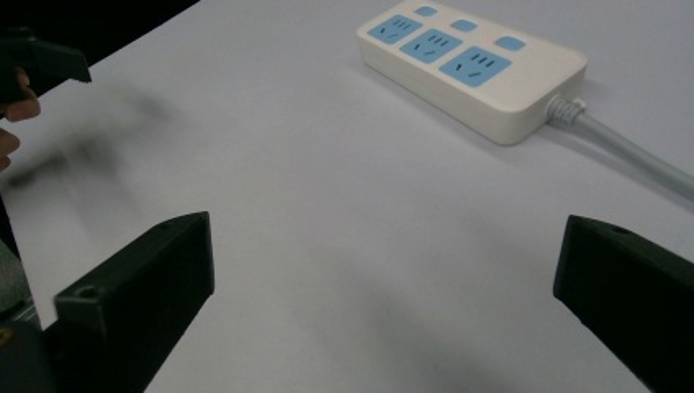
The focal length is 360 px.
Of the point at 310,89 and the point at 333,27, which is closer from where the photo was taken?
the point at 310,89

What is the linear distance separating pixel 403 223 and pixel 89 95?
1.388 ft

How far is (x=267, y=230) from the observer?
0.23 m

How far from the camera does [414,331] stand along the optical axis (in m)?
0.17

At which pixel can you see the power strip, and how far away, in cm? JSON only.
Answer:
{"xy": [470, 69], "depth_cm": 23.0}

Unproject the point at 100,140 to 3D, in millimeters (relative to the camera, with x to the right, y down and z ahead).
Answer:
(-247, -56, 354)

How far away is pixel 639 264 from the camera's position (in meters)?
0.07

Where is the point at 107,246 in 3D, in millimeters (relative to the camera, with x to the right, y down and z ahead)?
(-178, 37, 263)

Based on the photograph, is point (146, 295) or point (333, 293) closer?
point (146, 295)

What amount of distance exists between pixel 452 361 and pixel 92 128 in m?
0.41

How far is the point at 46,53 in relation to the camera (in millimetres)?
280

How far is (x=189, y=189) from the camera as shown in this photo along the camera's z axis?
27.7cm

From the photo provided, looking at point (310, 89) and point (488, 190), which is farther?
point (310, 89)

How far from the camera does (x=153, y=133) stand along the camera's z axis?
0.34 metres

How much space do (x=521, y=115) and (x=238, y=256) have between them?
0.19 meters

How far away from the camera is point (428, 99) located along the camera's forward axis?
25.9 cm

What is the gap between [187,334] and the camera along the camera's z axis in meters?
0.20

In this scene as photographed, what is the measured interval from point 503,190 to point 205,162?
0.736 feet
